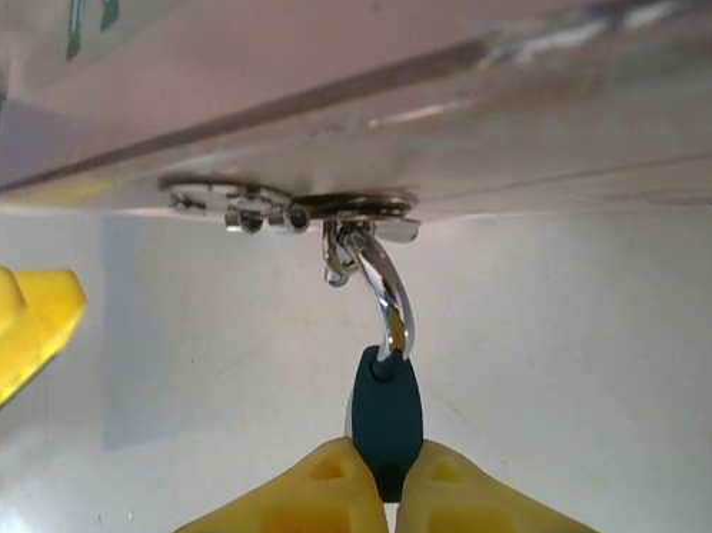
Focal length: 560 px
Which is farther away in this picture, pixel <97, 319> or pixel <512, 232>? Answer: Pixel <97, 319>
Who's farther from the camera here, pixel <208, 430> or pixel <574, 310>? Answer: Pixel <208, 430>
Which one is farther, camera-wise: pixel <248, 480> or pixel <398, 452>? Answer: Pixel <248, 480>
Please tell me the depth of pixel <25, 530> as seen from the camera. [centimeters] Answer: 46.4 cm
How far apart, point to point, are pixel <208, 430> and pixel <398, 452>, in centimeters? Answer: 16.0 cm
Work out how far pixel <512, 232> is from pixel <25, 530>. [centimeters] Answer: 50.7 cm
